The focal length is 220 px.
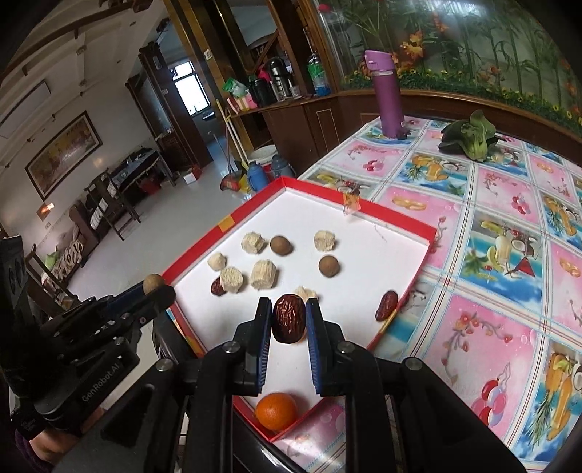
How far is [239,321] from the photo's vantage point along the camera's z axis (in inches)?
8.97

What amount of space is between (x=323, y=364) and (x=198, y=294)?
0.242 m

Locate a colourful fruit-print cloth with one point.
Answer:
(509, 203)

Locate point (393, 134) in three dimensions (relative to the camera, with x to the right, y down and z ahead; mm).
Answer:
(249, -265, 441)

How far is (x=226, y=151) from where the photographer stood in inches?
85.17

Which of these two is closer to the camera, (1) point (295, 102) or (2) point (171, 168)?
(1) point (295, 102)

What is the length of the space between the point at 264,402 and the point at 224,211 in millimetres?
1998

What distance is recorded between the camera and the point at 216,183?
8.473ft

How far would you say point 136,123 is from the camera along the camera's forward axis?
334.1 cm

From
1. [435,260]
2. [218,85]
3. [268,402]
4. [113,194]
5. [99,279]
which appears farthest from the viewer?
[113,194]

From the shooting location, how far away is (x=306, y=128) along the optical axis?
1377mm

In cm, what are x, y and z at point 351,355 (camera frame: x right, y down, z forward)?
(2.3, 3.9, 7.2)

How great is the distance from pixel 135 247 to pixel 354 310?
2743 millimetres

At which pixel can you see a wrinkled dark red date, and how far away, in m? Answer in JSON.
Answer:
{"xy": [288, 323], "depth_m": 0.106}

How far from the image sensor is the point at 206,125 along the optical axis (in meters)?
3.718

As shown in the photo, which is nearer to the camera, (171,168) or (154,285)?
(154,285)

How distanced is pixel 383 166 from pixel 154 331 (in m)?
0.466

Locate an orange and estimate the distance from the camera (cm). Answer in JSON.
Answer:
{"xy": [276, 410], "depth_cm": 13.3}

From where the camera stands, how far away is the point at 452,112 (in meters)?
0.780

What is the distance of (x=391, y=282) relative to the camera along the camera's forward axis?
0.688 ft
